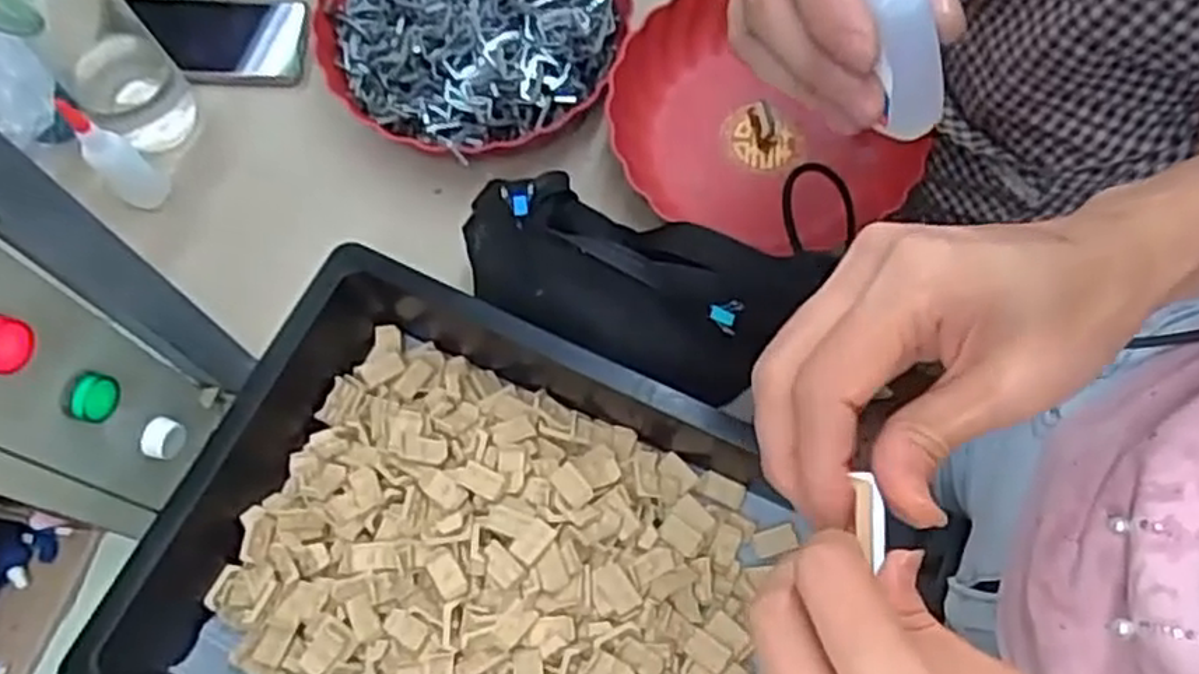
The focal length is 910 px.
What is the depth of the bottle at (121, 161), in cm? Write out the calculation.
Opposite edges: (55, 106), (170, 195)
Real size ≈ 10.6 cm
Size in pixels = √((170 − 55)² + (195 − 106)²) = 145 px
Depth = focal length × real size ÷ size in pixels = 910 × 10.6 ÷ 145 = 66.5 cm
